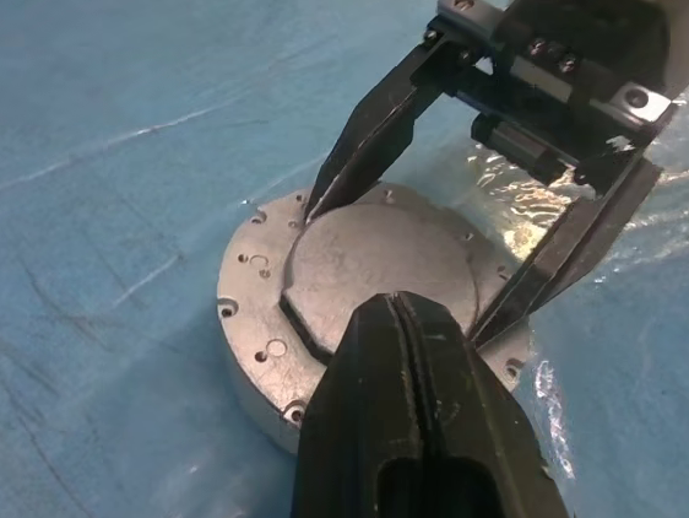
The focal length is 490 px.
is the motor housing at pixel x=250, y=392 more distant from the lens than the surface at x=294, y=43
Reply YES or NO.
NO.
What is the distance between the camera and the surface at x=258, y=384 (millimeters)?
It's 122 mm away.
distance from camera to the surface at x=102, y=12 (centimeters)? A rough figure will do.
Around 27 cm.
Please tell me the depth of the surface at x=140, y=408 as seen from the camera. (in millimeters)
Roughly 148 mm from the viewpoint.
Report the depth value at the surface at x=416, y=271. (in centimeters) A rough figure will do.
14 cm from the camera.
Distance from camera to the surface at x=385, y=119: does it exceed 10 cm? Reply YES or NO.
YES.
